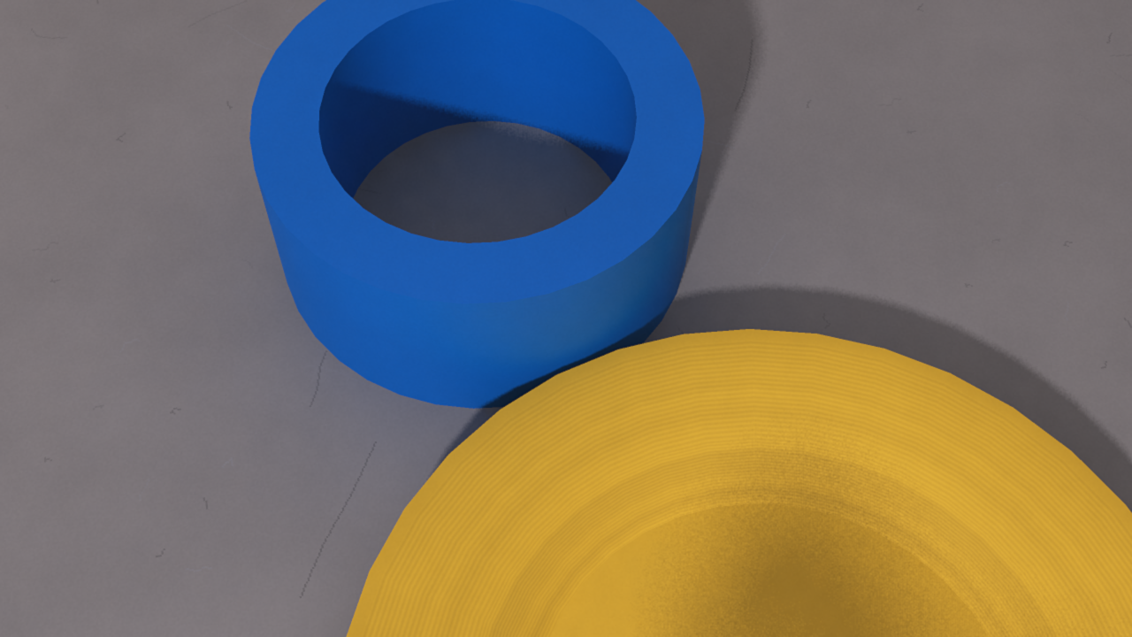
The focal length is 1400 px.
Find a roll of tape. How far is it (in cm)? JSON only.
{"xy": [478, 293], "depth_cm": 30.9}
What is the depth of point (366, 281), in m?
0.310
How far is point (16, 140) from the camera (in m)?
0.391
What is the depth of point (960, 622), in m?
0.315
